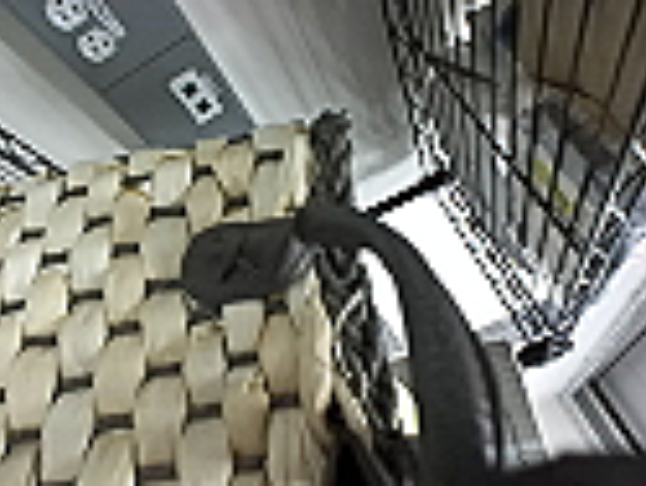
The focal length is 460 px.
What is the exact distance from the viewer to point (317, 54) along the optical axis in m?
0.620

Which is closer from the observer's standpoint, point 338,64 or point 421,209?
point 338,64

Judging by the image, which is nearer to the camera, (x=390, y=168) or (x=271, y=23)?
(x=271, y=23)

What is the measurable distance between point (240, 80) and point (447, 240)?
71.0 cm

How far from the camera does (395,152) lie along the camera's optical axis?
0.837m

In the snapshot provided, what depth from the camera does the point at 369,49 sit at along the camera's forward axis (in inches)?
25.39

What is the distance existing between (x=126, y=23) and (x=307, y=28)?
22.7 cm

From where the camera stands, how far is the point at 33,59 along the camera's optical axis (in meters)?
0.476

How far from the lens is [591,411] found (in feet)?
14.413

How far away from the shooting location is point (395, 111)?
29.71 inches

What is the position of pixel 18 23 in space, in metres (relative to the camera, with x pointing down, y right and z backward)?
(-0.219, -0.303, -0.445)

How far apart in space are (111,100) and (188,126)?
9.4 centimetres

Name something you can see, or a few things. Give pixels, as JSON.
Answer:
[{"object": "dark loop handle", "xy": [436, 323]}]

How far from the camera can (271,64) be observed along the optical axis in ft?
1.988

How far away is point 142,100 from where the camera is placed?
51.8 centimetres

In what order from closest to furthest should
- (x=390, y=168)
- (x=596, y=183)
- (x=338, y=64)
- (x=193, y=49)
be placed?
(x=596, y=183) < (x=193, y=49) < (x=338, y=64) < (x=390, y=168)

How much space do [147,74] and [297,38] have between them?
0.199m

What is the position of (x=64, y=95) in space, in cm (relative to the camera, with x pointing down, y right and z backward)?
(-17.0, -29.8, -52.0)
